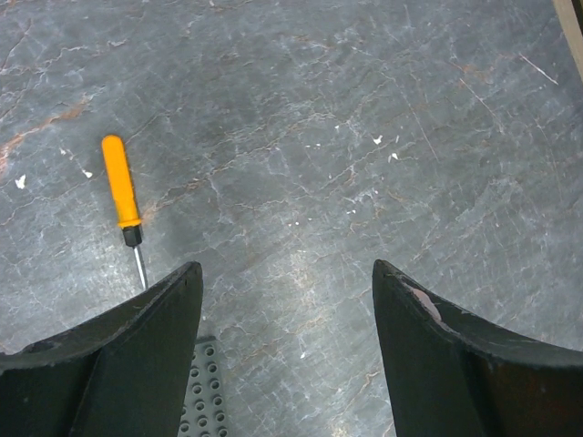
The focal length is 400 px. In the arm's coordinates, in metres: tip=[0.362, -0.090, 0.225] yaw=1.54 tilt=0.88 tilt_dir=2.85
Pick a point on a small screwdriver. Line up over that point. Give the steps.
Small screwdriver: pixel (115, 157)
Going straight down, the gripper lands at: (216, 231)
Offset right in the picture ≈ -0.081 m
Offset up in the picture ≈ 0.062 m
Picture right, in the arm's axes = (cos(yaw), sin(yaw)) = (cos(1.54), sin(1.54)) = (0.031, 1.000)
Picture up, in the arm's axes = (-sin(yaw), cos(yaw)) = (-1.000, 0.031)
Move = offset right × picture right + offset up × picture up = -0.081 × (0.031, 1.000) + 0.062 × (-1.000, 0.031) = (-0.065, -0.079) m
Goal = tip + move = (0.362, -0.090) + (-0.065, -0.079) = (0.297, -0.169) m
Distance to move = √((-0.065)² + (-0.079)²) = 0.102 m
Lined up before moving (within 0.02 m)? 0.102 ≥ 0.02, so no
